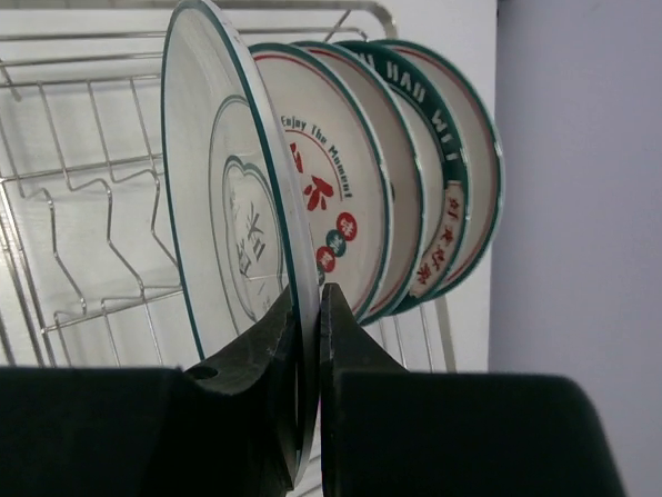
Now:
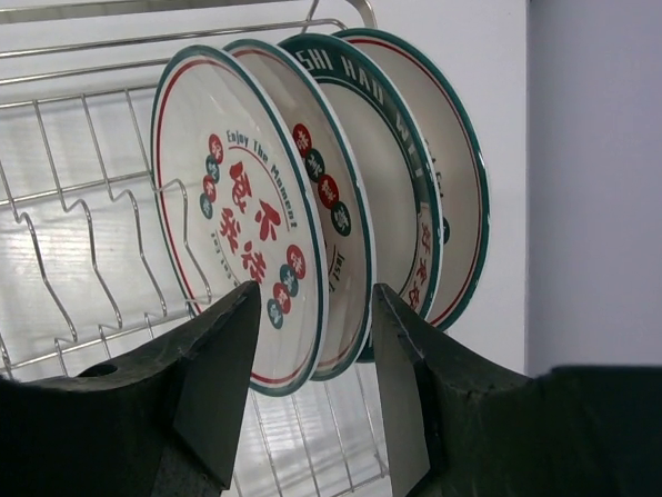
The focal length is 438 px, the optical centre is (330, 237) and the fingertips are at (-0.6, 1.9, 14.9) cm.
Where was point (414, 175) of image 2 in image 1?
[445, 158]
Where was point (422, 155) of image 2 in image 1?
[458, 143]
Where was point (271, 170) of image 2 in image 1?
[329, 150]
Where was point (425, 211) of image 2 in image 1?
[455, 187]
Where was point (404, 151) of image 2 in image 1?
[437, 139]
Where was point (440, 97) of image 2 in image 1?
[462, 98]
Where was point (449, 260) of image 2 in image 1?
[472, 227]
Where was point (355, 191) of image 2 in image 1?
[414, 168]
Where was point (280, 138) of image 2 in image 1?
[357, 123]
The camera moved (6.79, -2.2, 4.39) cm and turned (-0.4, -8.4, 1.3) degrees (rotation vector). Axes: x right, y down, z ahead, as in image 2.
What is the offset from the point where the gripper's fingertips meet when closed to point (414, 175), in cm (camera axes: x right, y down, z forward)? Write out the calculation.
Match in image 1: (445, 158)
Lens distortion: small
Without the rotation = (445, 158) rotated by (0.4, 8.4, -1.3) degrees = (515, 147)
Disparity in x = 515 - 414 = 101 px
Pixels from centre = 515 - 330 = 185 px
Depth = (focal length × move right - pixels from centre × move ahead) / disparity = (438 × 6.79 - 185 × 4.39) / 101 = (2974.02 - 812.15) / 101 = 2161.87 / 101 = 21.4 cm
Right of the camera = (x - centre x) × depth / focal length = (414 - 330) × 21.4 / 438 = 4.1 cm
Down from the camera = (y - centre y) × depth / focal length = (175 - 237) × 21.4 / 438 = -3.0 cm
Offset = (right, down, depth) - fingertips = (4.1, -3.0, 21.4) - (-0.6, 1.9, 14.9) = (4.7, -4.9, 6.5) cm
Would closing now pinch that exact spot? no
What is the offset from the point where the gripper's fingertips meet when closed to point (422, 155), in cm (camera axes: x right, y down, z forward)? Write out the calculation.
Match in image 1: (458, 143)
Lens distortion: small
Without the rotation = (458, 143) rotated by (0.4, 8.4, -1.3) degrees = (529, 131)
Disparity in x = 529 - 422 = 107 px
Pixels from centre = 529 - 330 = 199 px
Depth = (focal length × move right - pixels from centre × move ahead) / disparity = (438 × 6.79 - 199 × 4.39) / 107 = (2974.02 - 873.61) / 107 = 2100.41 / 107 = 19.6 cm
Right of the camera = (x - centre x) × depth / focal length = (422 - 330) × 19.6 / 438 = 4.1 cm
Down from the camera = (y - centre y) × depth / focal length = (155 - 237) × 19.6 / 438 = -3.7 cm
Offset = (right, down, depth) - fingertips = (4.1, -3.7, 19.6) - (-0.6, 1.9, 14.9) = (4.7, -5.6, 4.7) cm
Would closing now pinch that exact spot? no
